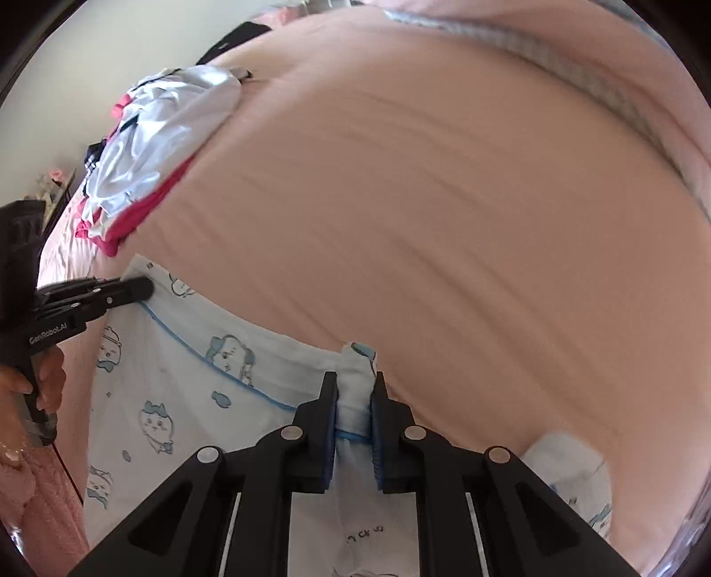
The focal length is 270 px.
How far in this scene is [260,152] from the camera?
0.215m

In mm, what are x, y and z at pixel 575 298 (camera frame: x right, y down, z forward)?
(129, -5, 125)

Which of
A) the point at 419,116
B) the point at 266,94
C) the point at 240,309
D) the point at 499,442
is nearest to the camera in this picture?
the point at 499,442

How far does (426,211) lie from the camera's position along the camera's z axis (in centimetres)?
16.1

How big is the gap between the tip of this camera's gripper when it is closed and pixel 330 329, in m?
0.033

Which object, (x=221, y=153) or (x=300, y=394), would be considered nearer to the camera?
(x=300, y=394)

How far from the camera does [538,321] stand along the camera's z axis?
12.6 cm

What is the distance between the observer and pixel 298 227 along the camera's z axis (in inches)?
6.83

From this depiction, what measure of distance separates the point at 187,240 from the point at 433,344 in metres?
0.199

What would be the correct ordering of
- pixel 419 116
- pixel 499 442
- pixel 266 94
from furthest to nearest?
pixel 266 94 > pixel 419 116 > pixel 499 442

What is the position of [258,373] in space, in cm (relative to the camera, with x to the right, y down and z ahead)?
(-4.7, 3.2, 12.6)

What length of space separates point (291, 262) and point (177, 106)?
0.311 metres

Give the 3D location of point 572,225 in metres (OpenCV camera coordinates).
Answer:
(0.148, -0.056, 0.140)

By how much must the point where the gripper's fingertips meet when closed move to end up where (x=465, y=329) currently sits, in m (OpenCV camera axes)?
(0.054, -0.025, 0.004)

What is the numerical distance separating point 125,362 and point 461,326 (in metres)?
0.215

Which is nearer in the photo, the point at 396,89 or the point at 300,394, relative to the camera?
the point at 300,394

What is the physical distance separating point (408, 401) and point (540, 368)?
7.2 centimetres

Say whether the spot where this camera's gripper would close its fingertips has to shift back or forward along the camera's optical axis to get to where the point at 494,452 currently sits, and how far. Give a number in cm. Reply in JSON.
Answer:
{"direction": "back", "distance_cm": 6.8}

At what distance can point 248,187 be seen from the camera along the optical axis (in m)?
0.199

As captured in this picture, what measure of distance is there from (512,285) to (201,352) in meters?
0.175

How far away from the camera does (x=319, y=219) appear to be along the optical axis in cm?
17.2

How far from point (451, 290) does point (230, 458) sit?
127 mm

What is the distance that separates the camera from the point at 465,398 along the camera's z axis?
0.399ft

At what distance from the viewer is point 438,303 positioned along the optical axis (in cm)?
14.0

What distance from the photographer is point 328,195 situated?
17.9 cm

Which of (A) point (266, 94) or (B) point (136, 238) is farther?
(A) point (266, 94)

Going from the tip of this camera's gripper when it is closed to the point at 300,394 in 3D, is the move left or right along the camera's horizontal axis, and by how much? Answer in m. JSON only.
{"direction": "left", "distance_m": 0.027}
